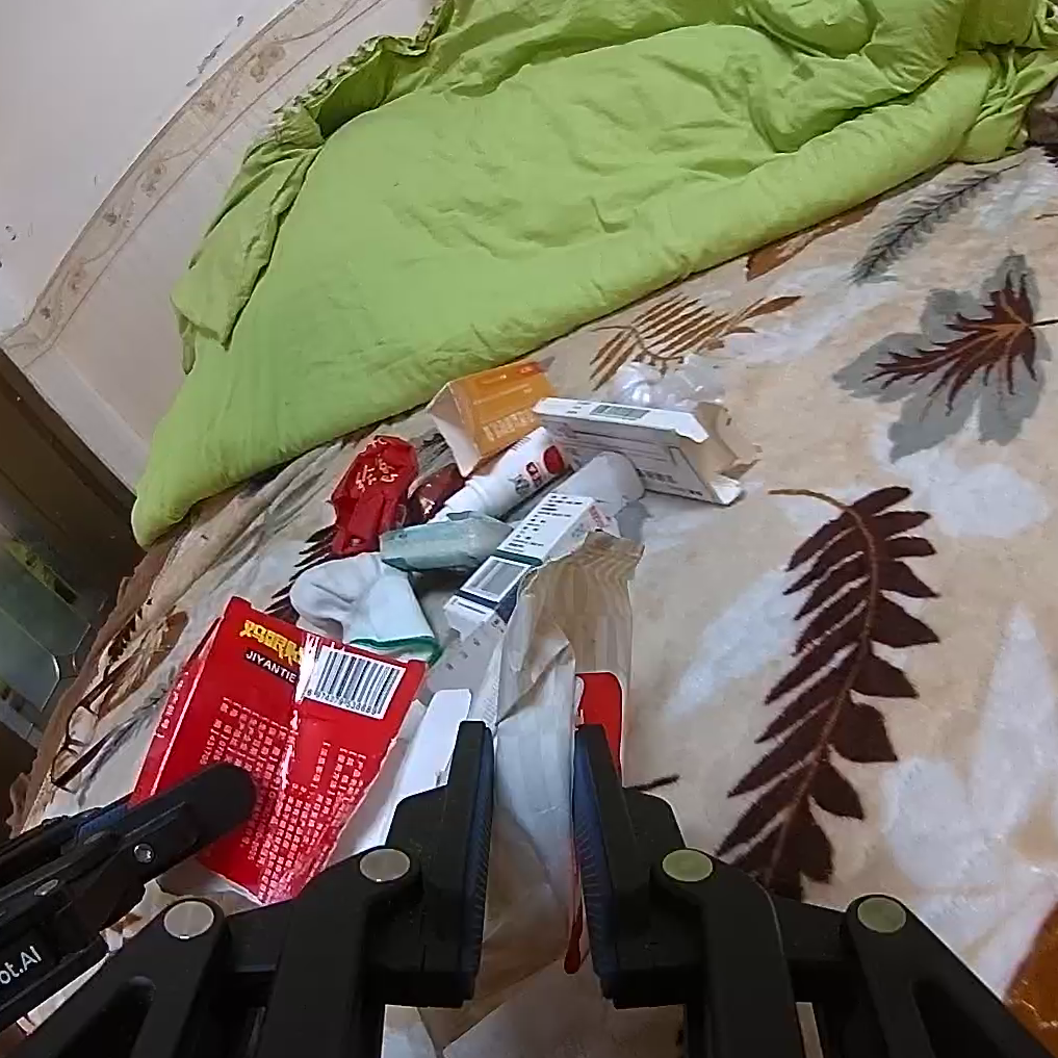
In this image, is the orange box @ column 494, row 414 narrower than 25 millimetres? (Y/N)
N
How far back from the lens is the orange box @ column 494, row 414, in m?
0.360
